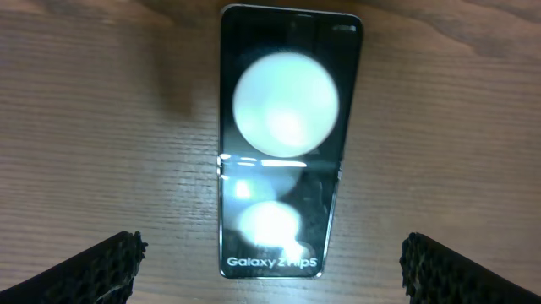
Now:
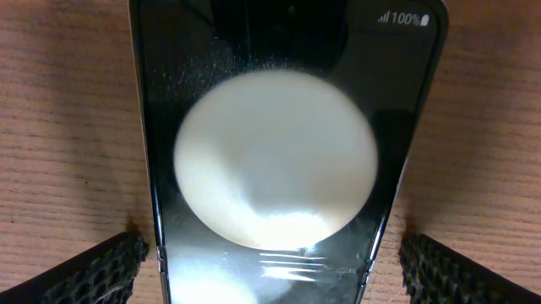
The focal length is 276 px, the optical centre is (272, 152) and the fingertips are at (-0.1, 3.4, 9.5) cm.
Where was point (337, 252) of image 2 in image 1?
[320, 157]
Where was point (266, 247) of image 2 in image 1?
[279, 155]
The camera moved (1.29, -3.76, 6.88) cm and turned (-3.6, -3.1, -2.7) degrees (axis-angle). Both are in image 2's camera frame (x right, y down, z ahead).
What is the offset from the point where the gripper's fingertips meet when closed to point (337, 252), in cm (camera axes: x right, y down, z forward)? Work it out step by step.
In image 1: (320, 157)
Lens distortion: small
Corrected for the turn = (320, 157) rotated by (3.6, 3.1, 2.7) degrees = (336, 142)
Shift in y = 142 - 252 = -110 px
Pixels from centre = 142 - 152 = -10 px
Depth = (focal length * move down - pixels from centre * move ahead) / shift = (276 * (-3.76) - (-10) * 6.88) / (-110) = (-1037.76 - (-68.8)) / (-110) = -968.96 / (-110) = 8.8 cm
Right of the camera = (x - centre x) * depth / focal length = (337 - 272) * 8.8 / 276 = 2.1 cm
Down from the camera = (y - centre y) * depth / focal length = (252 - 152) * 8.8 / 276 = 3.2 cm
Offset = (right, down, depth) - fingertips = (2.1, 3.2, 8.8) - (-0.1, 3.4, 9.5) = (2.2, -0.2, -0.7) cm
Would closing now pinch that exact spot? maybe
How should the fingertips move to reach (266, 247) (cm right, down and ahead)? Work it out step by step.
In image 1: (279, 155)
Lens distortion: small
Corrected for the turn = (279, 155) rotated by (3.6, 3.1, 2.7) degrees = (294, 138)
Shift in y = 138 - 247 = -109 px
Pixels from centre = 138 - 152 = -14 px
Depth = (focal length * move down - pixels from centre * move ahead) / shift = (276 * (-3.76) - (-14) * 6.88) / (-109) = (-1037.76 - (-96.32)) / (-109) = -941.44 / (-109) = 8.6 cm
Right of the camera = (x - centre x) * depth / focal length = (266 - 272) * 8.6 / 276 = -0.2 cm
Down from the camera = (y - centre y) * depth / focal length = (247 - 152) * 8.6 / 276 = 3.0 cm
Offset = (right, down, depth) - fingertips = (-0.2, 3.0, 8.6) - (-0.1, 3.4, 9.5) = (-0.1, -0.4, -0.9) cm
Would closing now pinch that exact spot? yes
